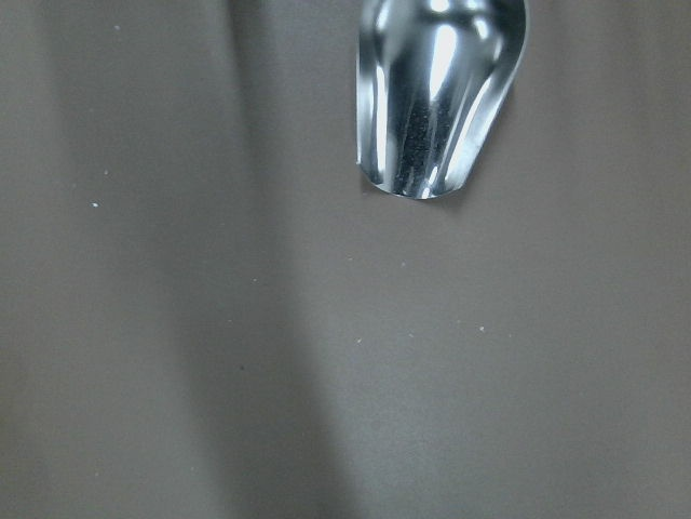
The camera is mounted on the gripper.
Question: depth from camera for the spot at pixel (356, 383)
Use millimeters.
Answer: 343mm

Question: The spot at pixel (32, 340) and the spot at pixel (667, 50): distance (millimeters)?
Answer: 466mm

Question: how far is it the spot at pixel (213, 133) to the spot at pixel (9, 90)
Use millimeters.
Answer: 141mm

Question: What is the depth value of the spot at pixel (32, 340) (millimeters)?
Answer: 346mm

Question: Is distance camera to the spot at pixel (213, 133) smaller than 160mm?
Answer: no

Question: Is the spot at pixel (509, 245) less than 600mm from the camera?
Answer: yes

